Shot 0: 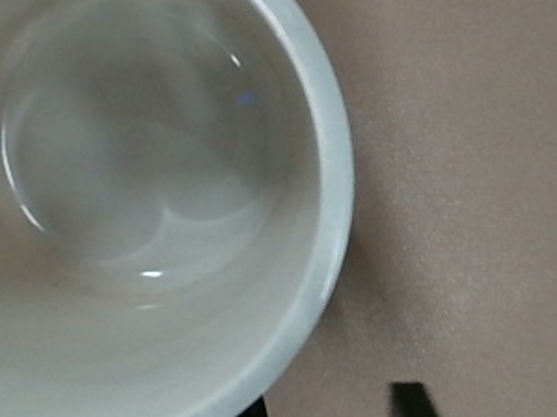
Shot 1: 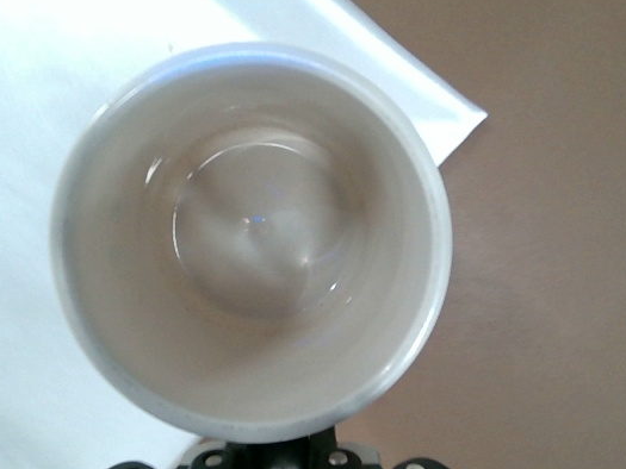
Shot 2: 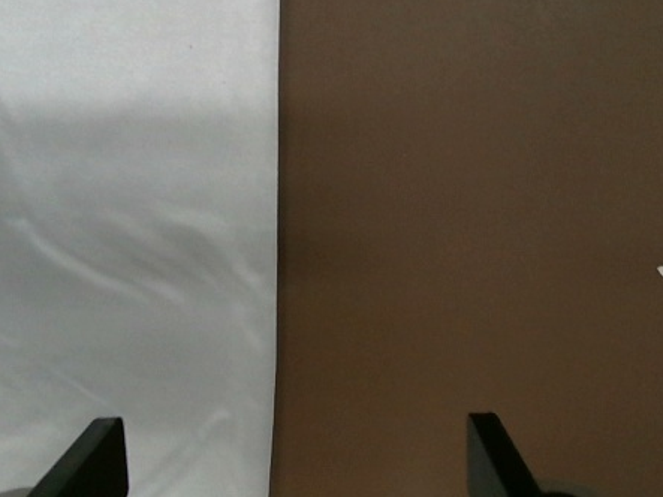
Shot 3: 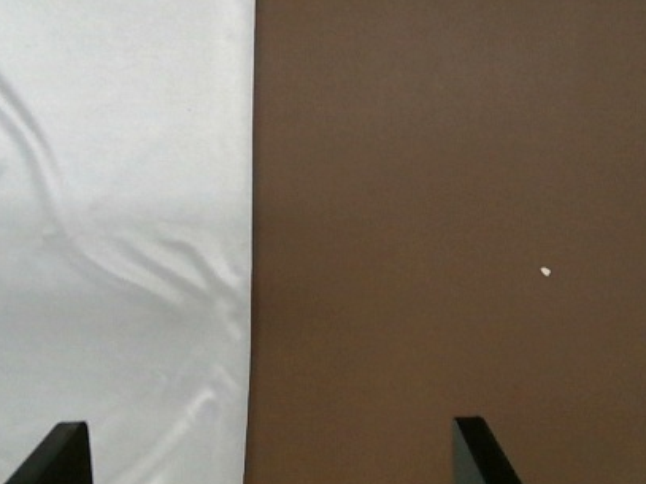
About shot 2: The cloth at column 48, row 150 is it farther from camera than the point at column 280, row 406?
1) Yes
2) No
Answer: 2)
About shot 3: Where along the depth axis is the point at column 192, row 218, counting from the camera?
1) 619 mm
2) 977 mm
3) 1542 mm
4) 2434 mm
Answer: 1)
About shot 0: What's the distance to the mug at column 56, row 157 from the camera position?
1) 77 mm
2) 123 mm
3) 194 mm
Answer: 3)
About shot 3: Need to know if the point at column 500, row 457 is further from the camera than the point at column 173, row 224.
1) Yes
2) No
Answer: 2)
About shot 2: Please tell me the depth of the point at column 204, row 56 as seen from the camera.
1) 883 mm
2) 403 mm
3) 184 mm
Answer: 2)
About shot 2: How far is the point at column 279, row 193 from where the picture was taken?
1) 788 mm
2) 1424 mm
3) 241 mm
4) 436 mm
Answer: 4)
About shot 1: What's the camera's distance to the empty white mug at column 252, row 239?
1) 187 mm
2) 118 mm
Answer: 1)
